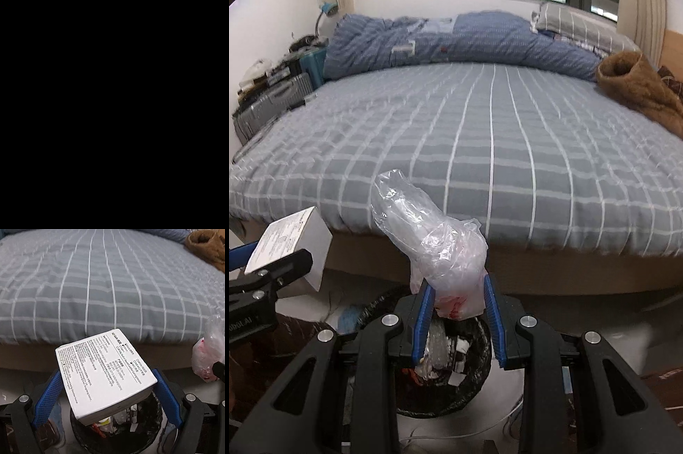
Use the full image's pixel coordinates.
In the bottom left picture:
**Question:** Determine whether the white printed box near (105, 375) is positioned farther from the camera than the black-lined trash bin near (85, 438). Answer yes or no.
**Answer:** No.

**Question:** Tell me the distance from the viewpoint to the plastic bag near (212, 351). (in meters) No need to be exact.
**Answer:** 0.13 meters.

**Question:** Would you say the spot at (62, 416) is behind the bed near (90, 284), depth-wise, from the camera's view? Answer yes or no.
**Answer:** Yes.

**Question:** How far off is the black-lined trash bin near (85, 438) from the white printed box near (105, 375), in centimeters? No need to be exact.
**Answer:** 35 centimeters.

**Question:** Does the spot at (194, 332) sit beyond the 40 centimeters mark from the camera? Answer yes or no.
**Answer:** No.

